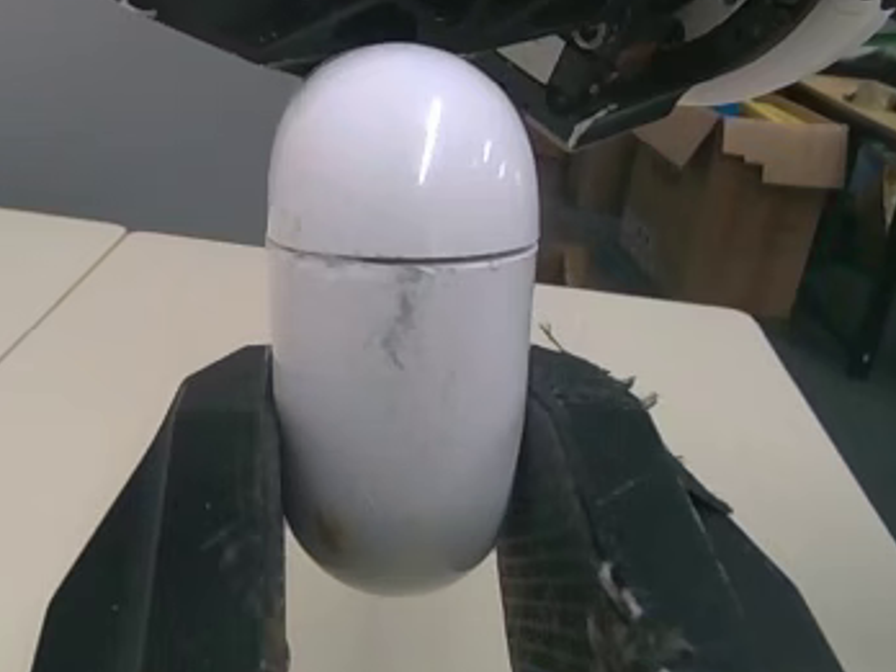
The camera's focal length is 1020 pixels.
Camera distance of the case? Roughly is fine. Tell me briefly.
Depth: 3 inches.
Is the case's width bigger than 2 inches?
nope
